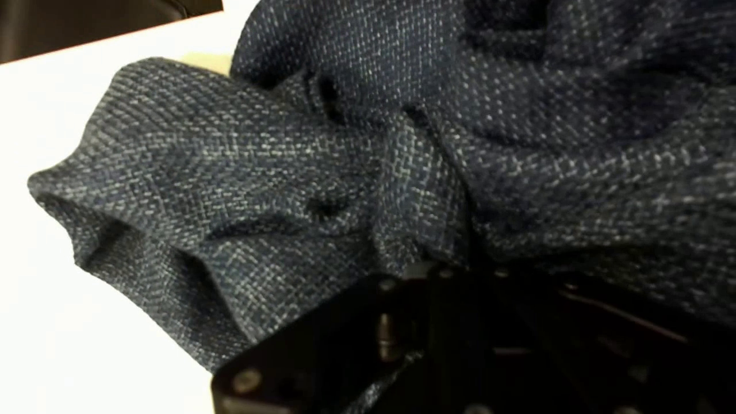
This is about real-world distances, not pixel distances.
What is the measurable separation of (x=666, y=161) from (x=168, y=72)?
0.184 metres

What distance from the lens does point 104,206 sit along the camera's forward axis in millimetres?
188

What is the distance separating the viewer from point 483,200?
13.0 cm

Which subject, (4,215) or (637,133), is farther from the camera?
(4,215)

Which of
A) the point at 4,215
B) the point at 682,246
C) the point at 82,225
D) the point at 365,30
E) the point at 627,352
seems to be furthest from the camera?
the point at 4,215

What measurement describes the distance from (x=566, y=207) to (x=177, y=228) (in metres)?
0.153

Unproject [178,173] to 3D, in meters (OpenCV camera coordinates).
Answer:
(-0.082, -0.015, 0.179)

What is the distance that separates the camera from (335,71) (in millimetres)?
173

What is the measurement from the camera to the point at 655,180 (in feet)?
0.360

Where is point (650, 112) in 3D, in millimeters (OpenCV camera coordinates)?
(77, -27, 116)

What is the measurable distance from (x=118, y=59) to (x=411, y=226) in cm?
21.8

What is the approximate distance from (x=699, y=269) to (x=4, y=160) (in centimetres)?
41.1

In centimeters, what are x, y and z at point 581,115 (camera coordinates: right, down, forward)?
(5.9, -2.6, 11.9)

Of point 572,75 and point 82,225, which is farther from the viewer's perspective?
point 82,225

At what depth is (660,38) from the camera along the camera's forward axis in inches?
4.45

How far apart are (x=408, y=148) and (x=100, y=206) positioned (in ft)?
0.476

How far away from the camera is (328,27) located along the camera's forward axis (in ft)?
0.558

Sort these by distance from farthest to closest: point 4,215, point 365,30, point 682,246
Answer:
point 4,215
point 365,30
point 682,246

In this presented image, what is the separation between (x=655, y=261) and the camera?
0.376 ft

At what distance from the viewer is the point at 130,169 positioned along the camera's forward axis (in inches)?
7.19

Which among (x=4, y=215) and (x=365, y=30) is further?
(x=4, y=215)

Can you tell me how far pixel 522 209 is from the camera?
12.4 cm

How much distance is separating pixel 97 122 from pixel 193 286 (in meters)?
0.090
